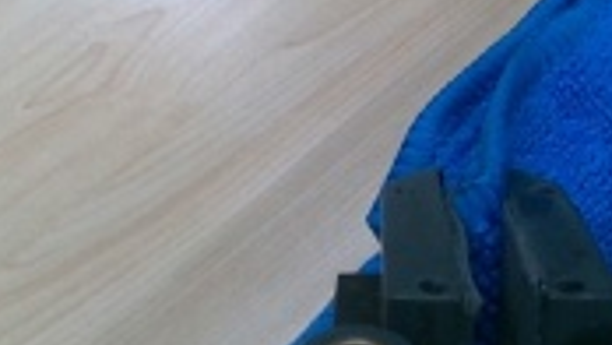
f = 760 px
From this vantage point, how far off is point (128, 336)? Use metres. About 0.218 m.
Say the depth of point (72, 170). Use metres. About 0.254 m.
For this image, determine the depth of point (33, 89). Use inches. About 10.9 in.
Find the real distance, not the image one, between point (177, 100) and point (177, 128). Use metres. About 0.012 m.
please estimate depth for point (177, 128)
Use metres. About 0.261 m.
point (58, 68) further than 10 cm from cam Yes.
